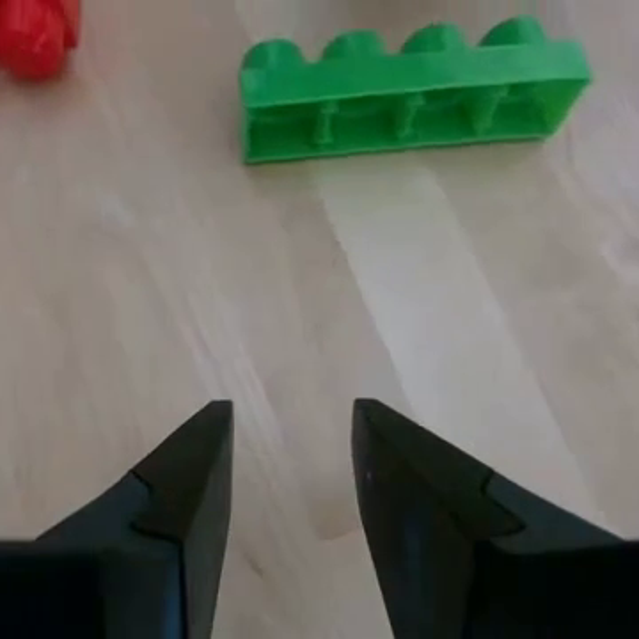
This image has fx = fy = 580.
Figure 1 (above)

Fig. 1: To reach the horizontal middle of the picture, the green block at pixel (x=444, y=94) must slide left.
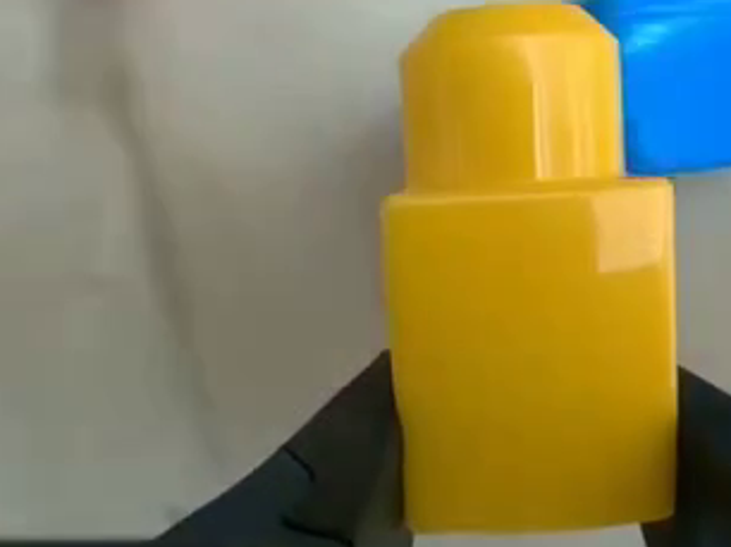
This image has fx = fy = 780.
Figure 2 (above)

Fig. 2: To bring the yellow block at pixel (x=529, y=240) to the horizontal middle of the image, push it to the left.
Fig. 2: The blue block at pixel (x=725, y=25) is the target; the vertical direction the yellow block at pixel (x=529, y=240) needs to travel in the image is up.
